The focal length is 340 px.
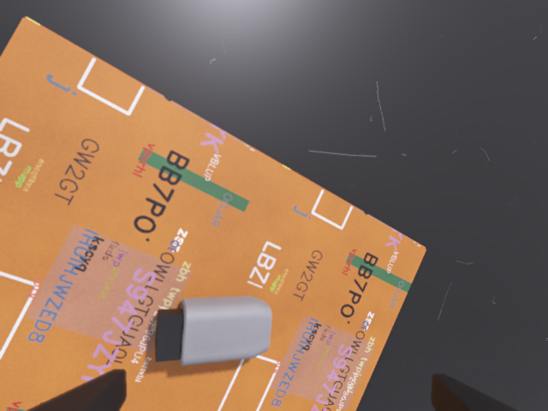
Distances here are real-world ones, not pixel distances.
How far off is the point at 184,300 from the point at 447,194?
0.535 ft

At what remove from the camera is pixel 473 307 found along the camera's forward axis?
0.735ft

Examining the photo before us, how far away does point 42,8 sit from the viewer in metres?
0.127

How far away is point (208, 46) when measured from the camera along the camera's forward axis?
15.0cm

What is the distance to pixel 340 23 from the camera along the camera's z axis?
17.1 cm

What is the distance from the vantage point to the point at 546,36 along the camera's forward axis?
22.5cm

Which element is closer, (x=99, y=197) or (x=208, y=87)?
(x=99, y=197)

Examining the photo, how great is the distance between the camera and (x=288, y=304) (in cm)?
15.5

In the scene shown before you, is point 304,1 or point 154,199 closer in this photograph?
point 154,199

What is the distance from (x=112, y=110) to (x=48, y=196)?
0.037 m

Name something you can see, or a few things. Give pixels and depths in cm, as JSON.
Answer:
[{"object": "plug", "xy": [213, 330], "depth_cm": 12.6}, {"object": "book", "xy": [164, 234], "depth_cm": 13.3}]

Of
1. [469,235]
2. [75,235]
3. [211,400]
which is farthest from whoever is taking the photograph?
[469,235]

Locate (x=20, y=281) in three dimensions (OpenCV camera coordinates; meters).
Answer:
(-0.086, 0.026, 0.117)

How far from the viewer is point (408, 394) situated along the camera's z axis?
210mm

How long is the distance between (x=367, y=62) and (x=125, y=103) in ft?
0.400

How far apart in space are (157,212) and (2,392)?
0.080 m

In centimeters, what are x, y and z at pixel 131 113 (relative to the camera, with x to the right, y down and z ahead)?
(-5.2, -3.3, 12.5)

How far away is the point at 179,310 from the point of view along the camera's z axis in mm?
128
